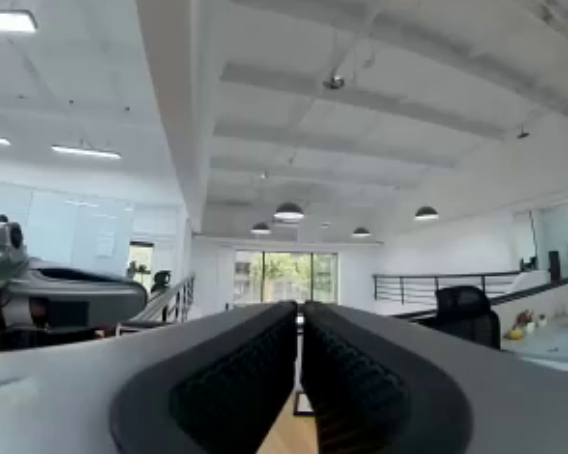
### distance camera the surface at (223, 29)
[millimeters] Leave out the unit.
2598

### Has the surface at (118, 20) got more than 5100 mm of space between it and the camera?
No

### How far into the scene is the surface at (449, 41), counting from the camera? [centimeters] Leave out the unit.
257.2

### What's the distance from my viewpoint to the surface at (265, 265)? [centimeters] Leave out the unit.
636.2

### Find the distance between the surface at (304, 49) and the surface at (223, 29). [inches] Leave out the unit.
38.7

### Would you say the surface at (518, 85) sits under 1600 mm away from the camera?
No

